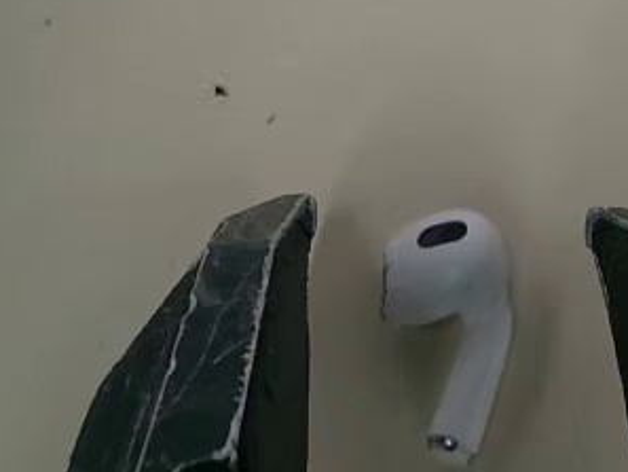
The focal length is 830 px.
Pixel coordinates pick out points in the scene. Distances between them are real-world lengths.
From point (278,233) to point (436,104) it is 4cm.
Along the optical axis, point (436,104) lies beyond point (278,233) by 3cm.
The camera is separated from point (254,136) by 12cm.
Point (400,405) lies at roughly 10cm from the camera.
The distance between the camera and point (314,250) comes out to 11cm.
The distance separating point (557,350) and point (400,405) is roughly 2cm.
